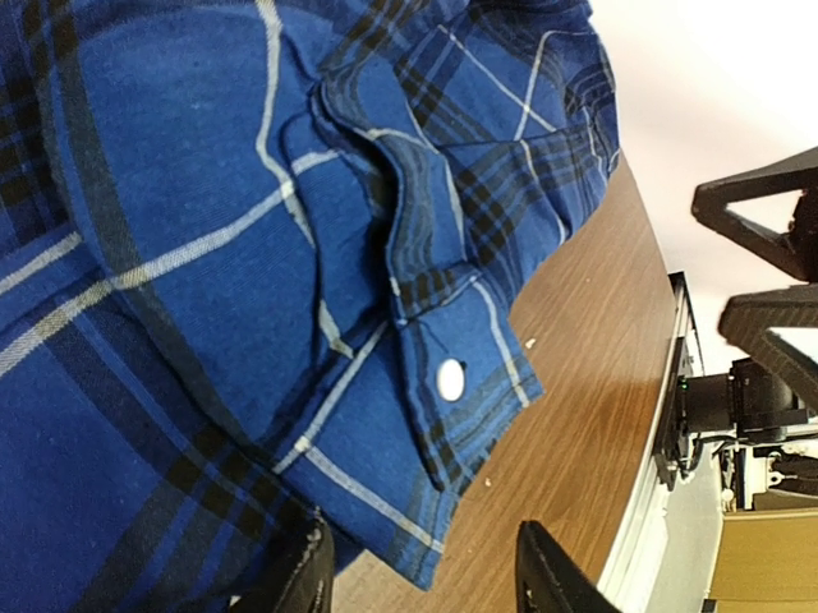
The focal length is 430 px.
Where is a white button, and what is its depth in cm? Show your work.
Position in the image: (450, 373)
Opposite edges: (451, 359), (451, 401)
Size in pixels = 401 - 359 = 42 px
True size ≈ 1.3 cm
Distance = focal length * true size / size in pixels = 430 * 1.3 / 42 = 13.3 cm
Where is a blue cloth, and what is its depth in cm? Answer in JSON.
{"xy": [274, 210], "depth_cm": 8.4}
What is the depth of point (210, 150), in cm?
6.9
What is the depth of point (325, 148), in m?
0.094
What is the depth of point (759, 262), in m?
0.462
